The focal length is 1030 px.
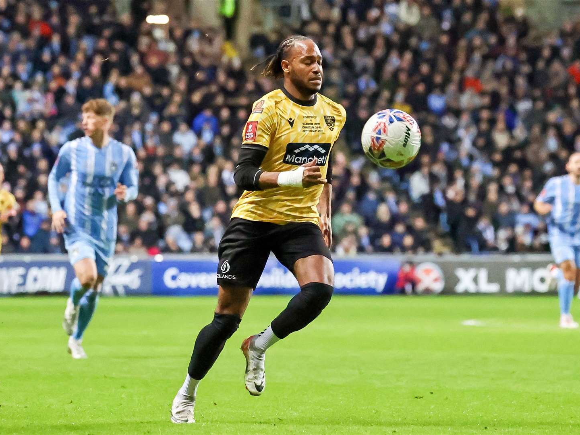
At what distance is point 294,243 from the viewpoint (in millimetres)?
6705

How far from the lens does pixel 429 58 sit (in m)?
27.4

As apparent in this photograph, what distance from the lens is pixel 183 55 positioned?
86.8 feet

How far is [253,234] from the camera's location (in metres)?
6.68

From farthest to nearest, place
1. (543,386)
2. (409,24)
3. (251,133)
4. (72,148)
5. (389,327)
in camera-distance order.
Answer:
(409,24) > (389,327) > (72,148) > (543,386) > (251,133)

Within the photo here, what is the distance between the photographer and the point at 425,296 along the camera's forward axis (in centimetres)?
2259

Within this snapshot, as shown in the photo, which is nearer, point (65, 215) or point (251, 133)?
point (251, 133)

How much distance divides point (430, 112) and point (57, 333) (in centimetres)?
1507

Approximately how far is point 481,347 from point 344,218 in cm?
1146

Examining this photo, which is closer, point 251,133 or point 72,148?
point 251,133

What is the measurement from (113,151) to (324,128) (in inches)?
180

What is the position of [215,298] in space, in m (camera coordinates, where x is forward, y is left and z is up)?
(21.63, 1.56, -1.70)

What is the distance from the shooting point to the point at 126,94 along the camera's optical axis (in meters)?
24.7

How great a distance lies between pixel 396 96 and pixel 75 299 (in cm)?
1704

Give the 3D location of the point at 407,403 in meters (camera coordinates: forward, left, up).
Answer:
(7.75, -0.88, -1.39)

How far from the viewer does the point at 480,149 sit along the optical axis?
1020 inches

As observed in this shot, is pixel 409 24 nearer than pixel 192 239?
No

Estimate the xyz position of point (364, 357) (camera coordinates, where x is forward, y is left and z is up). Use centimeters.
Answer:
(1118, -81, -151)

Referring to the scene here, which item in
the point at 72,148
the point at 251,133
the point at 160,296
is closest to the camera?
the point at 251,133

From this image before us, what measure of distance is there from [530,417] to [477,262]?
52.6ft

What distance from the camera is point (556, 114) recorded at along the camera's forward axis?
88.0 feet

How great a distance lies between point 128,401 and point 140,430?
1410mm

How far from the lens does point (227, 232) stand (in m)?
6.75
